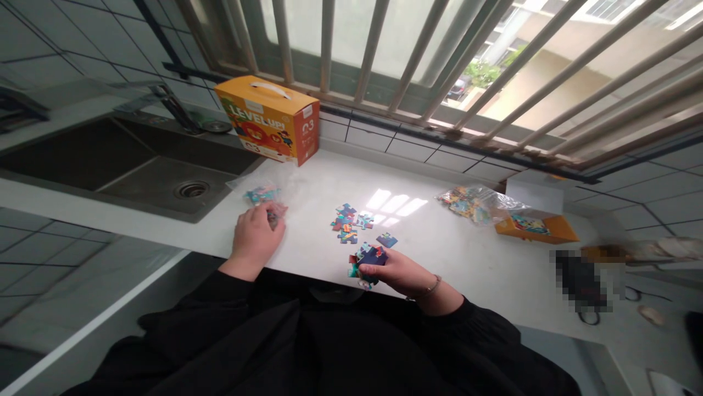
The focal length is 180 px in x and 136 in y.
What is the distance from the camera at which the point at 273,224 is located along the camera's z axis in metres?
0.425

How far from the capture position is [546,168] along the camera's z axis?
547mm

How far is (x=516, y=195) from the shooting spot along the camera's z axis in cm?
57.0

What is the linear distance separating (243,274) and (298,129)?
0.422 meters

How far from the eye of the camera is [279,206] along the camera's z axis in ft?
1.326

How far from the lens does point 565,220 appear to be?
22.48 inches

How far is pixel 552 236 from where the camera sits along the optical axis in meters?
0.554

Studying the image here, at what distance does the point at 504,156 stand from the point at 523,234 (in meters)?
0.328

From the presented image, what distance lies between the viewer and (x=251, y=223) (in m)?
0.345

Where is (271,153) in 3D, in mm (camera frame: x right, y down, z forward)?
(-261, -186, 538)

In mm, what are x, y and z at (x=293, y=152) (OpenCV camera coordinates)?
(-182, -176, 502)

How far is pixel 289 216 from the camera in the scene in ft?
1.468

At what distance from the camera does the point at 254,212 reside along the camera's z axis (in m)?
0.359

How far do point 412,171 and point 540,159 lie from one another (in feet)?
1.171

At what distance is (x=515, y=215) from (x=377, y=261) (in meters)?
0.545

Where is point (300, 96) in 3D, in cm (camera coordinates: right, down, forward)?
(-13.4, -32.7, 42.4)

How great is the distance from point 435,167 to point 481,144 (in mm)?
157

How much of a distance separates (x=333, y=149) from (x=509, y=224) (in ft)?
2.119
